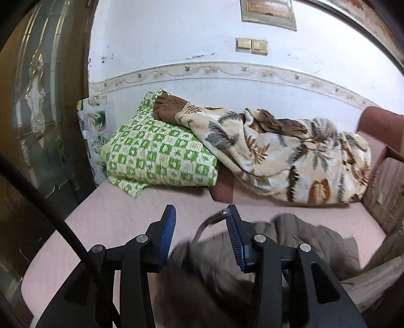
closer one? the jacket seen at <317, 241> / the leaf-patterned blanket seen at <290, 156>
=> The jacket.
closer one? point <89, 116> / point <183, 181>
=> Point <183, 181>.
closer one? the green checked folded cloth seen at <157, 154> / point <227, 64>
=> The green checked folded cloth seen at <157, 154>.
